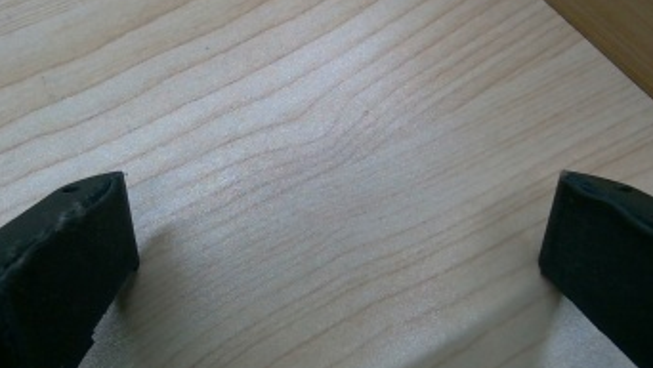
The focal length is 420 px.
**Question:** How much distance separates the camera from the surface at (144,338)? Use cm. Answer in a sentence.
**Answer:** The range from the camera to the surface at (144,338) is 8.5 centimeters.

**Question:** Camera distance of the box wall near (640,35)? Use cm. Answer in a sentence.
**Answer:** The box wall near (640,35) sits 11.1 centimeters from the camera.

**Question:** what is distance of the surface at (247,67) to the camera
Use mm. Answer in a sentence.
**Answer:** The surface at (247,67) sits 115 millimeters from the camera.

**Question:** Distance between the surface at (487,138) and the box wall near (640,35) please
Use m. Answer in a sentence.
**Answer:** The box wall near (640,35) lies at a distance from the surface at (487,138) of about 0.048 meters.

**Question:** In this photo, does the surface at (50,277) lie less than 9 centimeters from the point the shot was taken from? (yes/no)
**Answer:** yes

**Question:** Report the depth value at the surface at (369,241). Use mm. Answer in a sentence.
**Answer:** In this image, the depth of the surface at (369,241) is roughly 96 millimeters.

